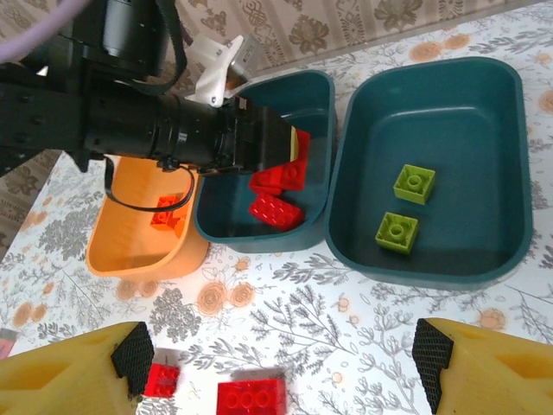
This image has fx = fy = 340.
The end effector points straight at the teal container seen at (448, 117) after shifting 201 millimetres to the right and 1 millimetre up.
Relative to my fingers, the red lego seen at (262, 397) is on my left.
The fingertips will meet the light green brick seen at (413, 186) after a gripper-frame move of 139 millimetres to the right, 55 millimetres down and 252 millimetres forward.
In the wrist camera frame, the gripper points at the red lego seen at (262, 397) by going down.
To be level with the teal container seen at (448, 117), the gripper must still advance 332 millimetres.
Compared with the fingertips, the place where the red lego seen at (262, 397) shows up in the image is lower.
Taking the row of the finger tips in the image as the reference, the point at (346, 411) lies below it.
